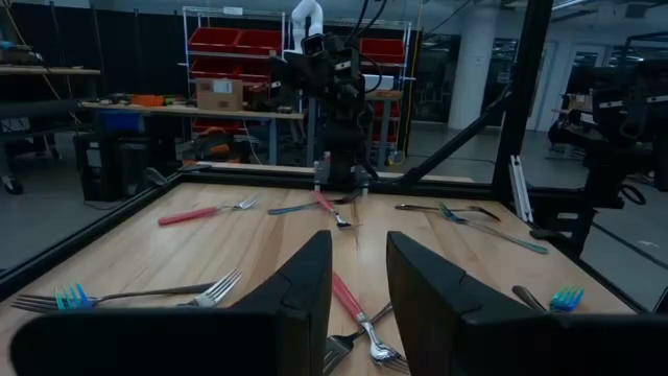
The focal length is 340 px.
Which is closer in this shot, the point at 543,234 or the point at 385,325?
the point at 385,325

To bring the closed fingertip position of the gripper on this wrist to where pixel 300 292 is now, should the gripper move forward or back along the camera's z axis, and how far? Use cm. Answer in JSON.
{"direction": "back", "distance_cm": 4.4}

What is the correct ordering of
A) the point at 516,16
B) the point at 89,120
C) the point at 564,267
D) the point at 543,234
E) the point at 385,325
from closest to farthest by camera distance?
the point at 385,325
the point at 564,267
the point at 543,234
the point at 89,120
the point at 516,16

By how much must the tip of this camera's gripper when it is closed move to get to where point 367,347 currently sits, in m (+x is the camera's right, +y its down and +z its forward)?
(0.021, 0.133, 0.219)

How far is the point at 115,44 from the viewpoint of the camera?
3.745m

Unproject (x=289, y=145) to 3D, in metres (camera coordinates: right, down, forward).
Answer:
(-0.493, -0.480, 3.583)

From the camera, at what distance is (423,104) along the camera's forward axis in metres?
5.196

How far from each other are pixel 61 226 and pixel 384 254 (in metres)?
2.645

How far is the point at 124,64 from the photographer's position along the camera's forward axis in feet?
12.405

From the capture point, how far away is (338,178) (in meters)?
0.753

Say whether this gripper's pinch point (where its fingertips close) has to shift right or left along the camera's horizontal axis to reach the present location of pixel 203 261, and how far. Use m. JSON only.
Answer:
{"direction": "left", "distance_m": 0.190}

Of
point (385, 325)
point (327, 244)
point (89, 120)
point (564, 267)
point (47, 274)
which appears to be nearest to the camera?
point (327, 244)

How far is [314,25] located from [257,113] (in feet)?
2.640

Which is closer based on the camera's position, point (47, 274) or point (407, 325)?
point (407, 325)

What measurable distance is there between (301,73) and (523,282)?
456mm

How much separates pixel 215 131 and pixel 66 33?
2505 millimetres

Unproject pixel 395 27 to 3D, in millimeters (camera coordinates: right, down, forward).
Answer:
(738, -2051, 4221)

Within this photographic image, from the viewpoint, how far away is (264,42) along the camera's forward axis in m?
3.812

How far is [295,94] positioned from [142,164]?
8.240 feet

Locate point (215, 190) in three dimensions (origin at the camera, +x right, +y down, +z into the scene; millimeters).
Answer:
(-259, -1, 723)

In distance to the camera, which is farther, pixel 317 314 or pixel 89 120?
pixel 89 120

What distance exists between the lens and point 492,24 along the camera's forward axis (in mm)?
4843

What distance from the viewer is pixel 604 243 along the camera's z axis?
8.523ft

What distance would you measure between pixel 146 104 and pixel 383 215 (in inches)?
112.91

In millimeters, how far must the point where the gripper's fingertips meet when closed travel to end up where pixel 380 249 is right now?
421

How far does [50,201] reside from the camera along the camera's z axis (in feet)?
8.749

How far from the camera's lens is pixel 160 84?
385.6cm
